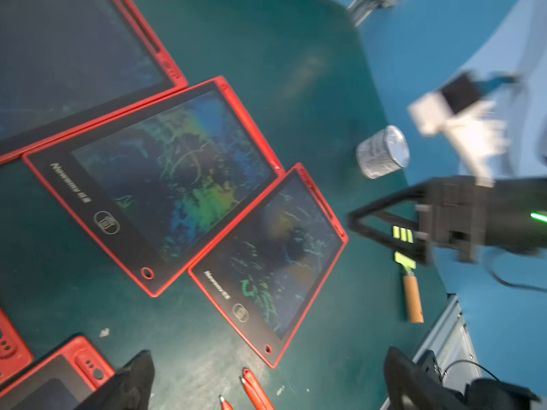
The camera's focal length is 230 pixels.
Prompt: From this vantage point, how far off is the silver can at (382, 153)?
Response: 40.2 centimeters from the camera.

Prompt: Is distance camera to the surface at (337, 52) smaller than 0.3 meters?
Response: No.

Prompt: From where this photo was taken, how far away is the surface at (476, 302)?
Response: The depth is 52.5 centimeters.

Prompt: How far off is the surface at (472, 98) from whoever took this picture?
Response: It's 19.0 centimeters away.

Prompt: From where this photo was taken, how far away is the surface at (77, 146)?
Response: It's 19.4 centimeters away.

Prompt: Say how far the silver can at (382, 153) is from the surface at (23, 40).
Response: It comes to 44.3 centimeters.

